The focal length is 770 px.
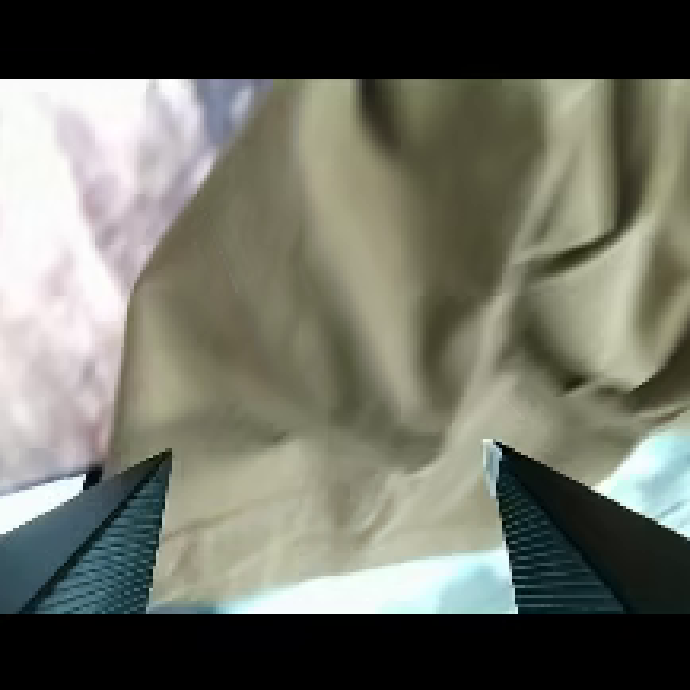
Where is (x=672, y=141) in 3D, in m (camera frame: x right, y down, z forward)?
(0.129, -0.081, 0.307)

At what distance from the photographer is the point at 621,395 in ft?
1.25

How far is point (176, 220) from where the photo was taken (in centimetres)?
21.3

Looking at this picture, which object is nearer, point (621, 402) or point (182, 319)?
point (182, 319)

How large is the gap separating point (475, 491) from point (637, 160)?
0.15m

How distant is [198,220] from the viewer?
0.22 metres

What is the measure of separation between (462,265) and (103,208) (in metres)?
0.13

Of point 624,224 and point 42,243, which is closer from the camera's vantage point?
point 42,243

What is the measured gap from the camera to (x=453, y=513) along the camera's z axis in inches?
13.40

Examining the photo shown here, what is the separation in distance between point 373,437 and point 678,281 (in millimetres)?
170

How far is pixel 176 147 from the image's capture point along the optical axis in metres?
0.20

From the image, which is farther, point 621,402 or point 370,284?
point 621,402

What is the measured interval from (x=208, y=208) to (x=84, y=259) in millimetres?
37

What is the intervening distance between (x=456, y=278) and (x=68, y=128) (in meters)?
0.14

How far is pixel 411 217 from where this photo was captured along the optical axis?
252mm

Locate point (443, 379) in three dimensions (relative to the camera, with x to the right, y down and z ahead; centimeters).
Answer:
(3.8, 1.4, 29.6)

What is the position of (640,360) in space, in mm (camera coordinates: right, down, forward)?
(142, 8, 370)

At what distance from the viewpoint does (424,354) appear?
282mm

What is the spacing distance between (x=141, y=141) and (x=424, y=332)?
0.12 metres

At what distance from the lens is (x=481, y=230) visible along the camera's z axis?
0.28 meters

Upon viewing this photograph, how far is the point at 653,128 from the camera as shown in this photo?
30.0cm
